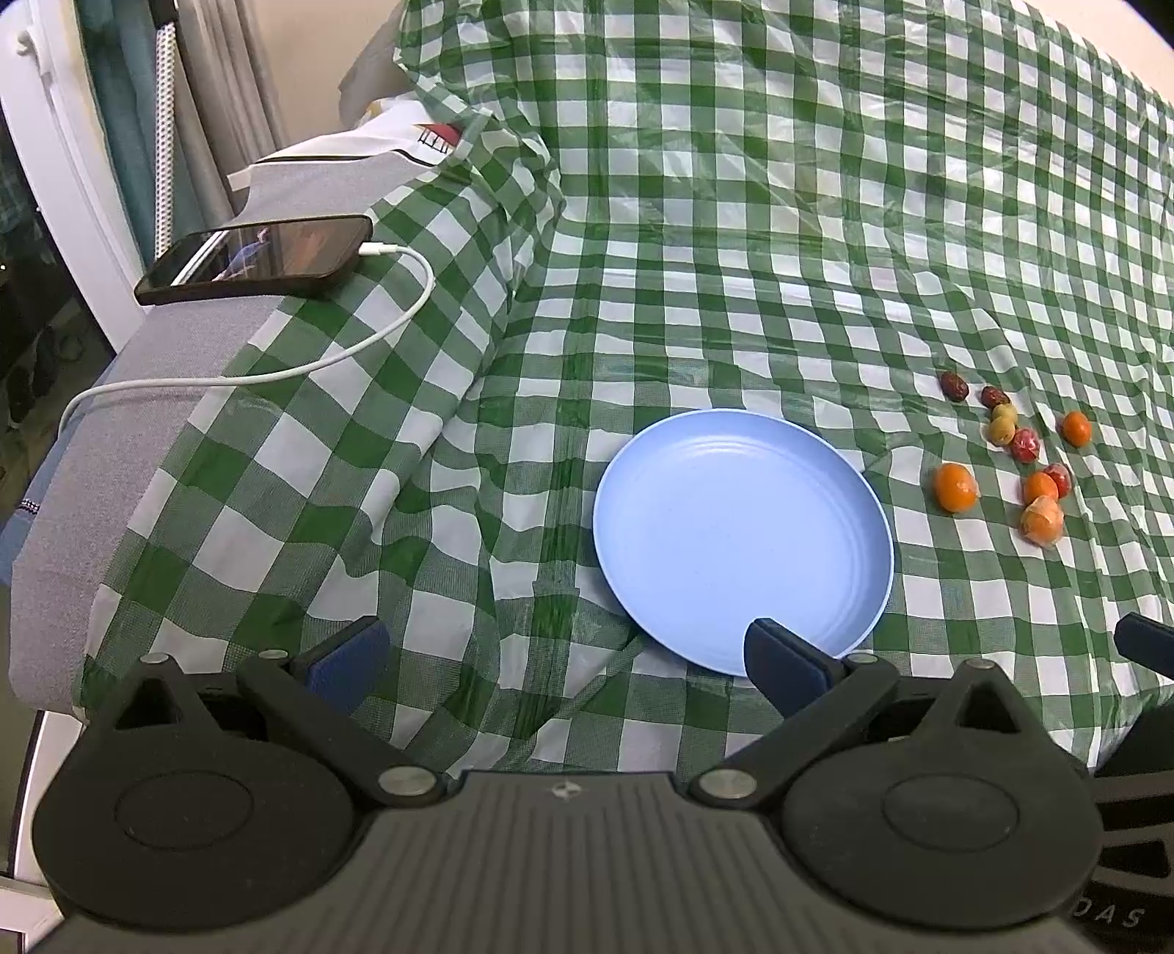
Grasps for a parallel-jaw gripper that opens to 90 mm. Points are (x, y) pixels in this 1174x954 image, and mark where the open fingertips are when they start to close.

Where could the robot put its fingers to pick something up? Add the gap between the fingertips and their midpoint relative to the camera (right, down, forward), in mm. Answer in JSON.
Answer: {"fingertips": [[924, 365], [981, 412]], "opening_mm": 76, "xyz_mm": [372, -98, 429]}

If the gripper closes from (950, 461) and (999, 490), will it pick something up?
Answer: No

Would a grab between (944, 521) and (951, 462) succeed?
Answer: Yes

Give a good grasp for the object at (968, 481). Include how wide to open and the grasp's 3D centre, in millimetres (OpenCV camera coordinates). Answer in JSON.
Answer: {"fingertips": [[921, 481], [981, 500]], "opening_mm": 63, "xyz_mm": [303, 2, 356]}

